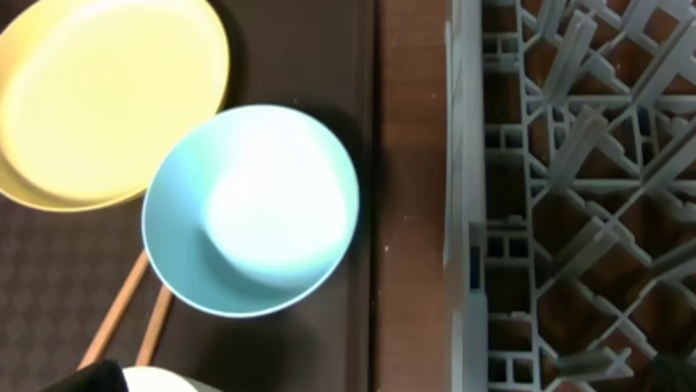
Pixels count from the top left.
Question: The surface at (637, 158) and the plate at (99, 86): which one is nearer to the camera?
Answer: The surface at (637, 158) is closer to the camera.

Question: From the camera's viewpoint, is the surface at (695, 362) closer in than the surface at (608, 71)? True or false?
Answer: true

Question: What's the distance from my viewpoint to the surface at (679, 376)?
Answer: The surface at (679, 376) sits about 8.4 cm away.

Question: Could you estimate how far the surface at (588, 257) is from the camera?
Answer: Maybe 24.5 cm.

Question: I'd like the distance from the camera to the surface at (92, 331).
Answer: I'd estimate 32.0 cm.

